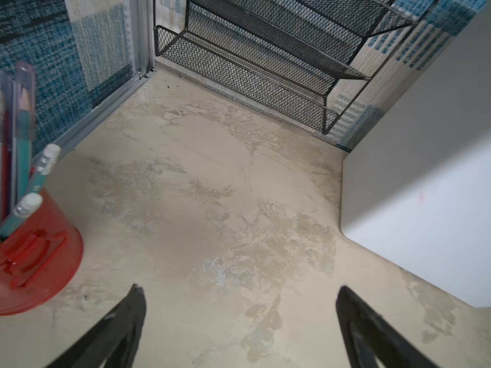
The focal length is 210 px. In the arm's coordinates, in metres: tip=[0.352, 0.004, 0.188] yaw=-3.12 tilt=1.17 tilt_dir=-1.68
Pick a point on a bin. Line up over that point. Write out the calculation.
Bin: at (452, 191)
Where the gripper would land: (194, 331)
Offset right in the image ≈ 0.242 m
Offset up in the image ≈ 0.112 m
Image right, in the arm's axes = (cos(yaw), sin(yaw)) = (cos(-3.12), sin(-3.12)) = (-1.000, -0.022)
Image up, in the arm's axes = (-sin(yaw), cos(yaw)) = (0.022, -1.000)
Move = offset right × image right + offset up × image up = 0.242 × (-1.000, -0.022) + 0.112 × (0.022, -1.000) = (-0.240, -0.117) m
Target = tip + move = (0.352, 0.004) + (-0.240, -0.117) = (0.112, -0.113) m
Length of the move = √((-0.240)² + (-0.117)²) = 0.267 m
Already lined up (within 0.02 m)? 0.267 ≥ 0.02, so no
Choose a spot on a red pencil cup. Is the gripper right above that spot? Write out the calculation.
Red pencil cup: at (21, 261)
Where the gripper would land: (194, 331)
Offset right in the image ≈ -0.130 m
Offset up in the image ≈ 0.026 m
Image right, in the arm's axes = (cos(yaw), sin(yaw)) = (cos(-3.12), sin(-3.12)) = (-1.000, -0.022)
Image up, in the arm's axes = (-sin(yaw), cos(yaw)) = (0.022, -1.000)
Move = offset right × image right + offset up × image up = -0.130 × (-1.000, -0.022) + 0.026 × (0.022, -1.000) = (0.131, -0.023) m
Target = tip + move = (0.352, 0.004) + (0.131, -0.023) = (0.483, -0.019) m
Length of the move = √(0.131² + (-0.023)²) = 0.133 m
Lined up (within 0.02 m)? 0.133 ≥ 0.02, so no
